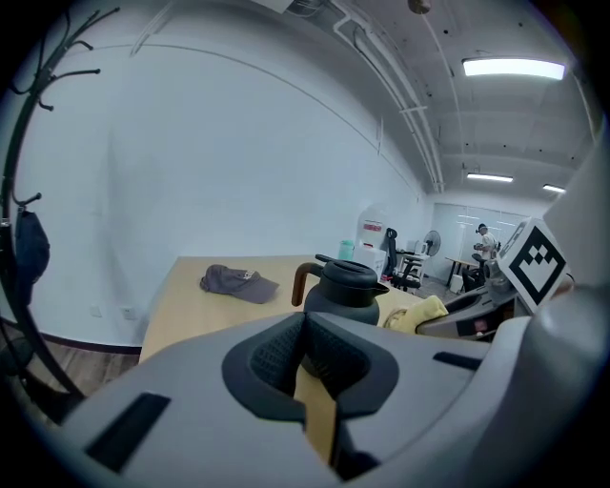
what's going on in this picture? a gripper is facing a table with a kettle and a cap on it, in a room with a coat rack on the left and a person in the background.
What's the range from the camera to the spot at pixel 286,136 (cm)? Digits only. 92
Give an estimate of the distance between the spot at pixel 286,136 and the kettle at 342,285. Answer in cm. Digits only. 111
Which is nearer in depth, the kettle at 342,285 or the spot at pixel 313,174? kettle at 342,285
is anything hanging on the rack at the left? yes, something dark blue
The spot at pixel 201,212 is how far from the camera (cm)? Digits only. 73
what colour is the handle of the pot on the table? the handle is brown.
